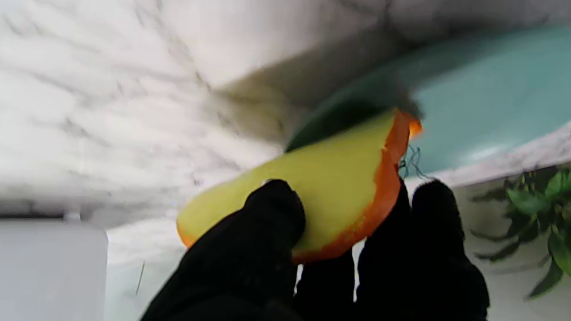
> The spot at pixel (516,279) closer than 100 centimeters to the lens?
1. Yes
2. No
1
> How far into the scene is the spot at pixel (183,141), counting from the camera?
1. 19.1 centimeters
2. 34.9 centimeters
1
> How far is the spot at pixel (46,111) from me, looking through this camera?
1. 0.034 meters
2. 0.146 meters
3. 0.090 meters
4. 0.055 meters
2
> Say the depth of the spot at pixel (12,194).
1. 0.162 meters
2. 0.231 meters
2
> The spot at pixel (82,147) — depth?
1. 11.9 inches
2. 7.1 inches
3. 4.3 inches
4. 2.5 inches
2
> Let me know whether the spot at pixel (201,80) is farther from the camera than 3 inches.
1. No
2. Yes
2
